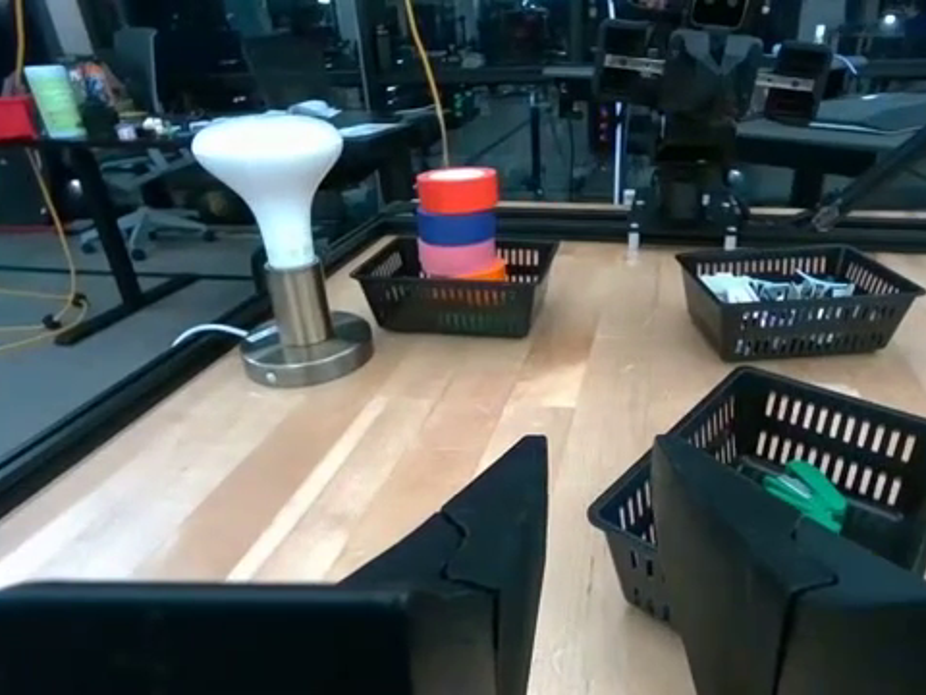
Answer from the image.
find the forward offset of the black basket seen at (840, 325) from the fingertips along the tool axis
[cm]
33.8 centimetres.
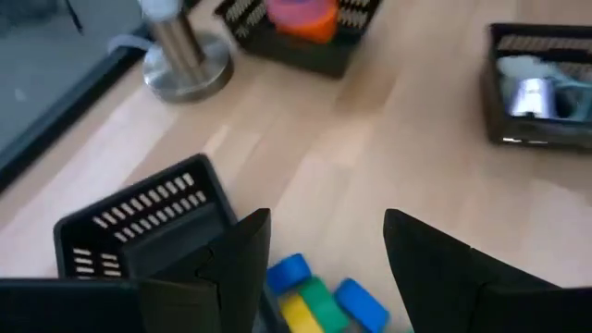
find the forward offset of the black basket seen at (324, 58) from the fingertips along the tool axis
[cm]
22.4 centimetres.
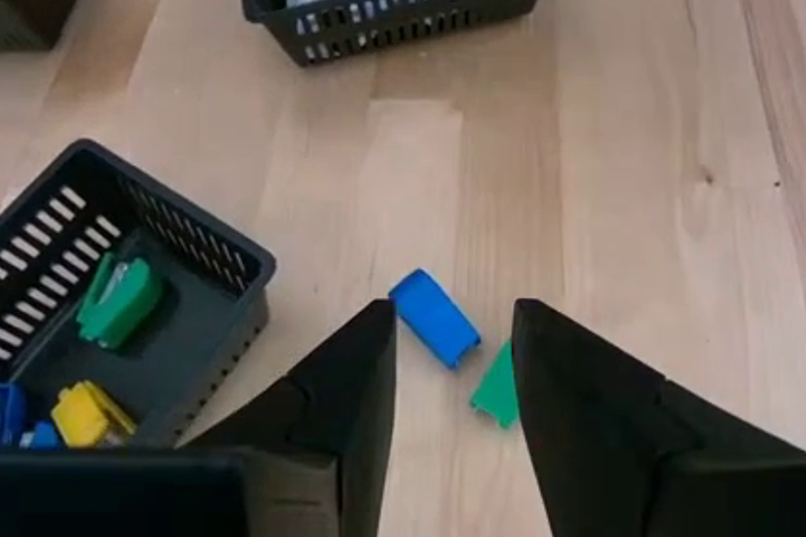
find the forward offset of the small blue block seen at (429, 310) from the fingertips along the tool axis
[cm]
12.2 centimetres.
